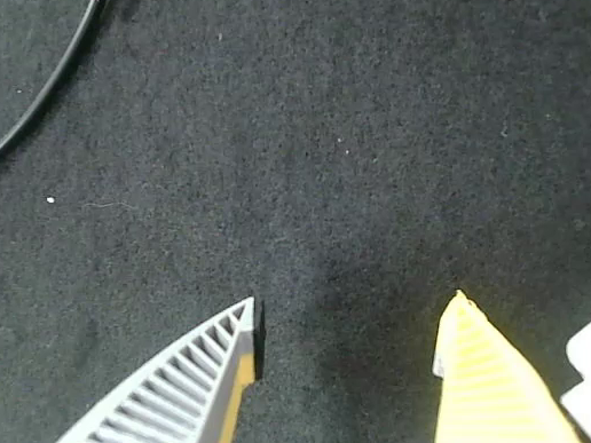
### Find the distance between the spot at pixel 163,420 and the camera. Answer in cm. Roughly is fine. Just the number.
9

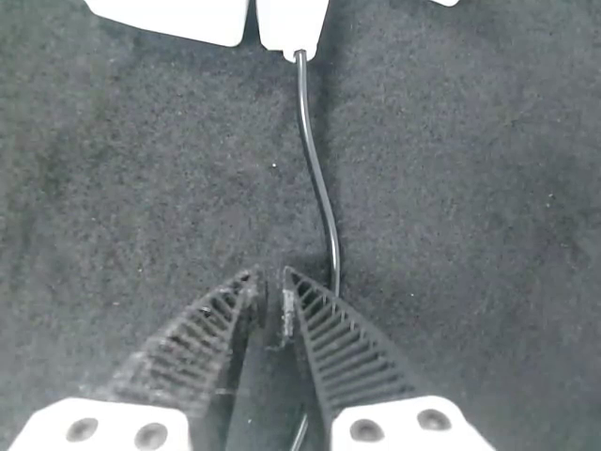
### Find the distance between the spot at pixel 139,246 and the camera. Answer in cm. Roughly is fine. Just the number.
14

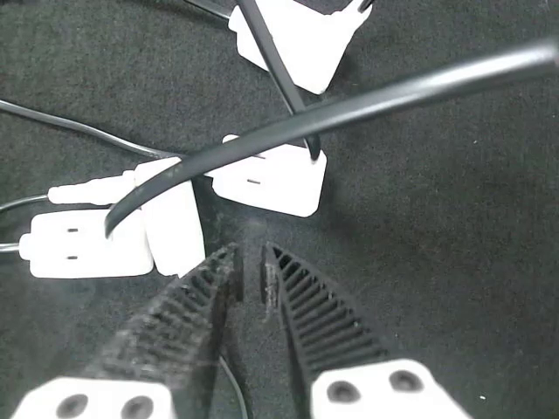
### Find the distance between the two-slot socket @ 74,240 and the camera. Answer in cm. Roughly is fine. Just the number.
16

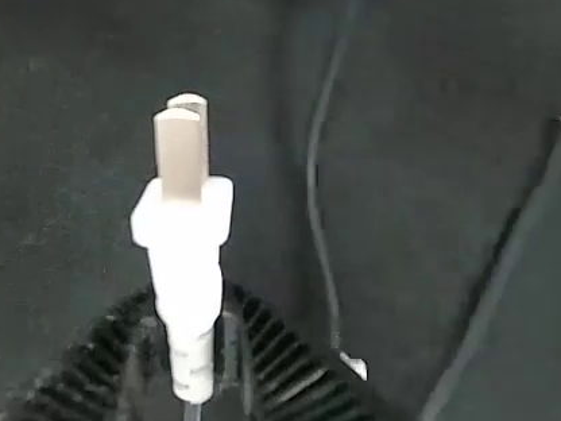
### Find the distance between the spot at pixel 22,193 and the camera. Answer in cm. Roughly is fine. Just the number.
18

